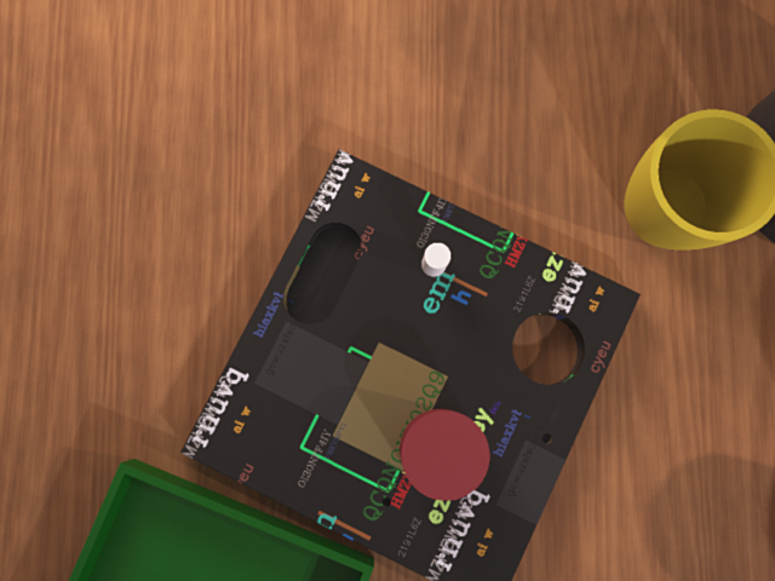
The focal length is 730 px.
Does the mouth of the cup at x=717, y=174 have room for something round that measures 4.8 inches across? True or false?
false
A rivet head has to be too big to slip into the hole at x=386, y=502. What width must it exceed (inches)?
0.2
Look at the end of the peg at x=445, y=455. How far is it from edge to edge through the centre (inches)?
2.0
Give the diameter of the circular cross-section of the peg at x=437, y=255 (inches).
0.6
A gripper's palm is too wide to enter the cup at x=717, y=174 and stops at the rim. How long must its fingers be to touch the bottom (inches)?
2.8
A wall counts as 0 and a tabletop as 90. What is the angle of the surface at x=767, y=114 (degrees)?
2
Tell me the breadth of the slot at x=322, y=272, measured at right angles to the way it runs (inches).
1.3
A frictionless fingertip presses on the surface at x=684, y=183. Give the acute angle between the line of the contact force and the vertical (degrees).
1
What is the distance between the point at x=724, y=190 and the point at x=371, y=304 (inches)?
9.4
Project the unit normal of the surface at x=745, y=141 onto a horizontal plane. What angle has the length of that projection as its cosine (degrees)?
2
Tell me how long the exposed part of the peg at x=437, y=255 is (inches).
1.2
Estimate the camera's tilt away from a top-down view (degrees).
8
